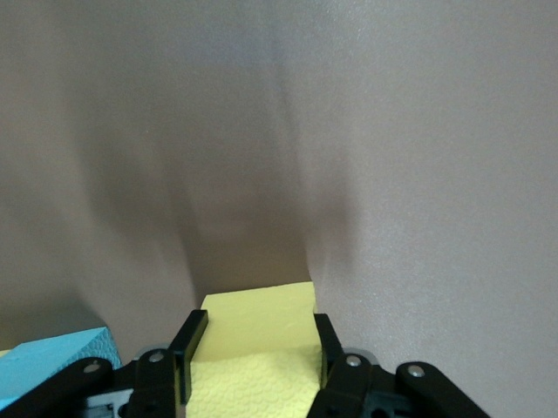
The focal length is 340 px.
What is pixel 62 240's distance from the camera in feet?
0.634

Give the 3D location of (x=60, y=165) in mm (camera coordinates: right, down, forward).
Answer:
(-122, -26, 185)

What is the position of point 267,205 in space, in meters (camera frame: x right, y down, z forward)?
(-0.008, -0.004, 0.179)

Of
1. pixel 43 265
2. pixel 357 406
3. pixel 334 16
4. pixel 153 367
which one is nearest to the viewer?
pixel 357 406

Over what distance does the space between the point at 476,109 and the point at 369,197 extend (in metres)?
0.065

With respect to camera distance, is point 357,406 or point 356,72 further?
point 356,72

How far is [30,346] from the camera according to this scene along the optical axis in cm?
20.2

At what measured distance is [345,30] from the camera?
0.524ft

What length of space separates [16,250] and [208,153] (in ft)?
0.431

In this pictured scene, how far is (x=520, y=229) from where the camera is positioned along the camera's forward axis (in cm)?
16.9

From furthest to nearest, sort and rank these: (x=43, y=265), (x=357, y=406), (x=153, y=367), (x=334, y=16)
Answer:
1. (x=43, y=265)
2. (x=334, y=16)
3. (x=153, y=367)
4. (x=357, y=406)

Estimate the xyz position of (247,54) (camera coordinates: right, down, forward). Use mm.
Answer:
(-17, -78, 165)

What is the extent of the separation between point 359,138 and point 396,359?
0.124 m

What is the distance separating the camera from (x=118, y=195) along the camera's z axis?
0.185 m

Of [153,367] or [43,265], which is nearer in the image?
[153,367]

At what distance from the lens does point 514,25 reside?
6.02 inches

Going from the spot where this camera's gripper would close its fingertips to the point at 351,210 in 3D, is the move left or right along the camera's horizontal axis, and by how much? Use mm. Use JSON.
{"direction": "right", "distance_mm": 47}

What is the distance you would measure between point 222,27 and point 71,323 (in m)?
0.191

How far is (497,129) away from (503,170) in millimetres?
20

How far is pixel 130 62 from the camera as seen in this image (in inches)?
6.74

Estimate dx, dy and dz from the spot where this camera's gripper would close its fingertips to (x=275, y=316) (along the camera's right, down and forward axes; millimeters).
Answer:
(7, -16, -14)

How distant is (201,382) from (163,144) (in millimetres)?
117

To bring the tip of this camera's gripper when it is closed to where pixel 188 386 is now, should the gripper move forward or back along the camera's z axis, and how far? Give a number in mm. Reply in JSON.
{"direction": "back", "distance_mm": 42}

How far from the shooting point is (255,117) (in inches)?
6.73

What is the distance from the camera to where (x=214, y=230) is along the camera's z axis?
184 millimetres

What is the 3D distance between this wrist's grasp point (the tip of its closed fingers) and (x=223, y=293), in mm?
33

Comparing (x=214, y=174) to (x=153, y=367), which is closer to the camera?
(x=153, y=367)
